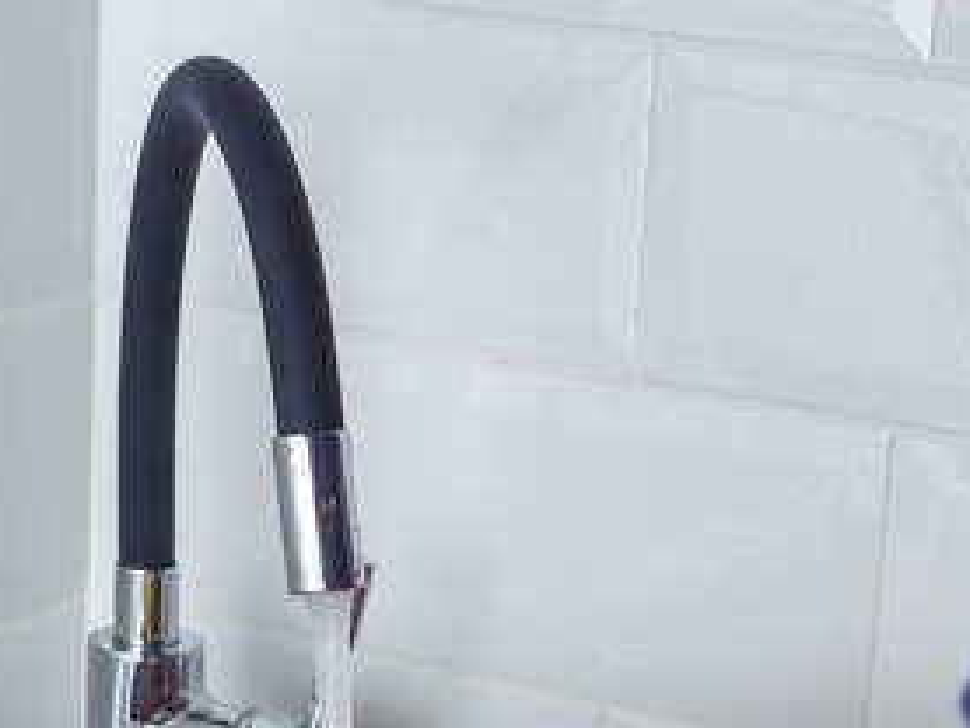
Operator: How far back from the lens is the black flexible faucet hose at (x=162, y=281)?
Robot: about 1907 millimeters
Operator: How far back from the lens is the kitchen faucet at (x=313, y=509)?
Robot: about 1811 millimeters
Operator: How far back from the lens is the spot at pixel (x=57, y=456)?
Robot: about 2141 millimeters
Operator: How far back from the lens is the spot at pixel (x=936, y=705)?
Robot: about 1979 millimeters
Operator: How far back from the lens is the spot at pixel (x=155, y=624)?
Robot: about 1963 millimeters
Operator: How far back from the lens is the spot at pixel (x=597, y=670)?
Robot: about 2055 millimeters
